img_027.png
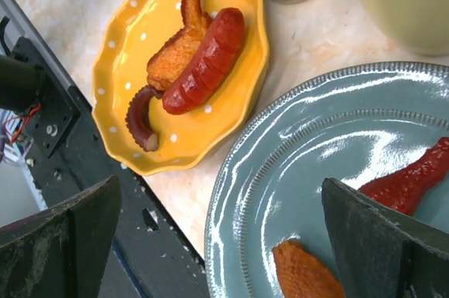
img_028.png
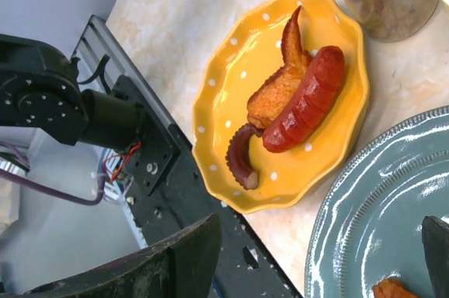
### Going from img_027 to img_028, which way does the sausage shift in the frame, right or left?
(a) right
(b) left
a

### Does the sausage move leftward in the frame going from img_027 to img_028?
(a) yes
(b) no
b

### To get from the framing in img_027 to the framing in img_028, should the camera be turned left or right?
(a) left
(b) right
a

